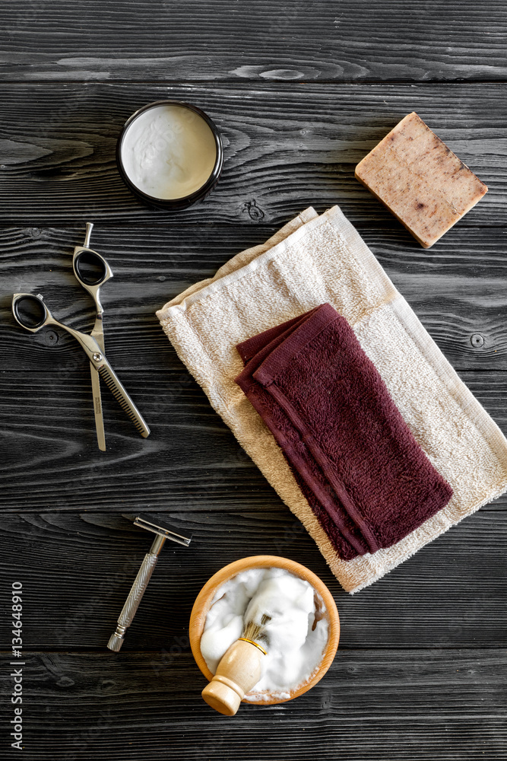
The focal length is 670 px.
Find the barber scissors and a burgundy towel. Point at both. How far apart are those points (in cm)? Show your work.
Barber scissors: pixel (90, 343), depth ≈ 53.1 cm
Burgundy towel: pixel (340, 431), depth ≈ 50.2 cm
Offset across the image ≈ 20.6 cm
Depth offset = 53.1 − 50.2 = 2.9 cm
Distance = √(offset across the image² + depth offset²) = √(20.6² + 2.9²) = 20.8 cm
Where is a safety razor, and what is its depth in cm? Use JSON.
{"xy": [142, 577], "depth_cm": 52.5}
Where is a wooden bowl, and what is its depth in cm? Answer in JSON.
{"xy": [257, 564], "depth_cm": 48.5}
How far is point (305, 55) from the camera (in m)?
0.548
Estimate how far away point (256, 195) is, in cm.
54.6
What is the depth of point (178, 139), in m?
0.524
